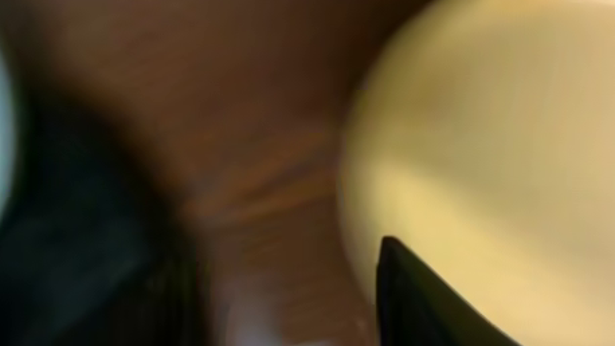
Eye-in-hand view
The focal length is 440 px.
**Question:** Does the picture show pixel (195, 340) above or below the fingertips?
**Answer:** Below.

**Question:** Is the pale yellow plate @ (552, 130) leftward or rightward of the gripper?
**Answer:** Right.

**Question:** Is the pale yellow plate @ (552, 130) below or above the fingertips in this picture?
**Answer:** Above.

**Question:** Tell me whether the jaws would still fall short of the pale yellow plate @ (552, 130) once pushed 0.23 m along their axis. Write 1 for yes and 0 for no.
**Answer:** 0

